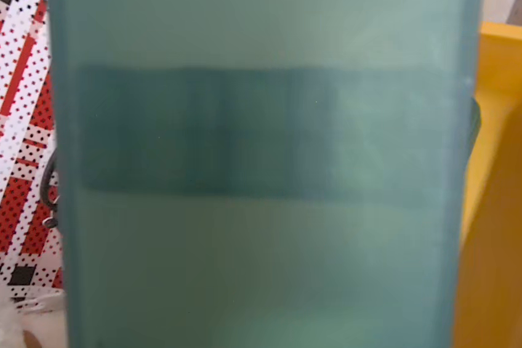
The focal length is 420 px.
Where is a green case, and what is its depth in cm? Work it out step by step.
Location: (260, 197)
Edge pixels: (60, 191), (463, 191)
Size in the image = 463 - 60 = 403 px
Physical size ~ 6.8 cm
Distance from the camera = focal length * physical size / size in the image = 420 * 6.8 / 403 = 7.1 cm
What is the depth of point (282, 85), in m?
0.067
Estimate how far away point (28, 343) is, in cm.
24.6
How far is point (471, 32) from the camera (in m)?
0.065
